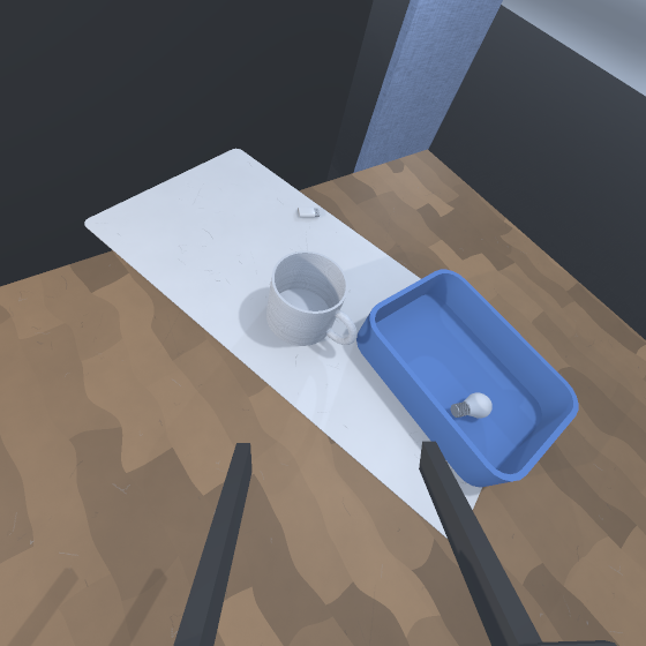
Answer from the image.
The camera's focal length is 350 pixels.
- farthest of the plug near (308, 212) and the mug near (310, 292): The plug
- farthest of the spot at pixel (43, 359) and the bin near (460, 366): The bin near (460, 366)
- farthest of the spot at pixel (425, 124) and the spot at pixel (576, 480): The spot at pixel (425, 124)
